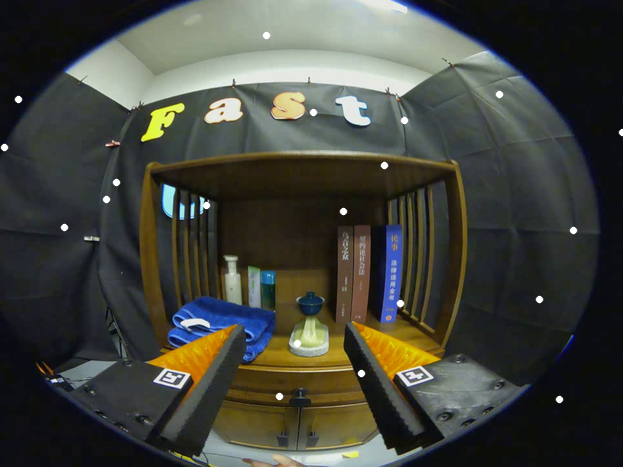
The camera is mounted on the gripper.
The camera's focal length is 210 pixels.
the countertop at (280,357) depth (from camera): 31.5 cm
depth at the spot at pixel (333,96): 107.6 cm
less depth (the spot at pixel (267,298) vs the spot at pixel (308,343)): The spot at pixel (308,343)
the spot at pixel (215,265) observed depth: 58.3 cm
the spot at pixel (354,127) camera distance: 106.1 cm
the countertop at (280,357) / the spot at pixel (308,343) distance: 6.1 cm
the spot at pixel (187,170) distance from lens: 31.4 cm
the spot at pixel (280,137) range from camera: 101.7 cm
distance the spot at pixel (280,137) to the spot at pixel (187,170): 83.9 cm
